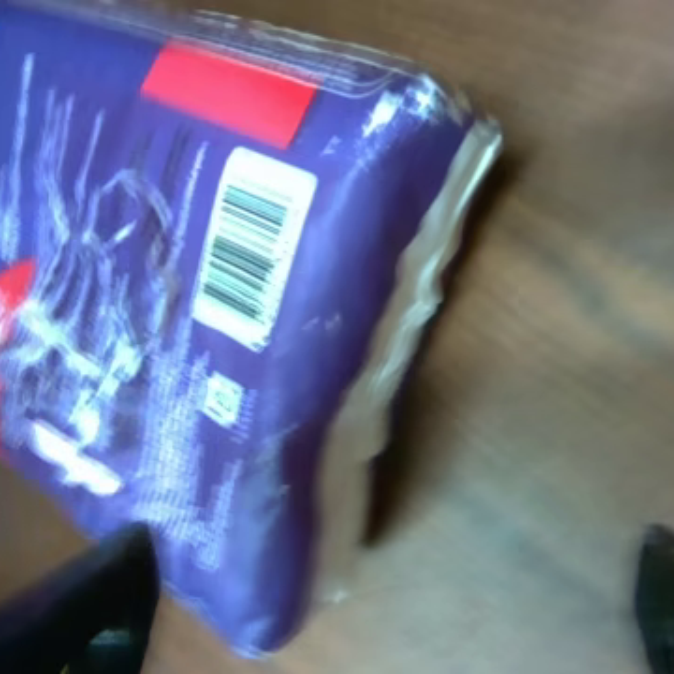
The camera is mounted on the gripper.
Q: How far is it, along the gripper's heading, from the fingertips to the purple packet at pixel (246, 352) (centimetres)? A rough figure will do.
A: 4cm
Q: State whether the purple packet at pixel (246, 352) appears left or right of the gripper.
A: Left
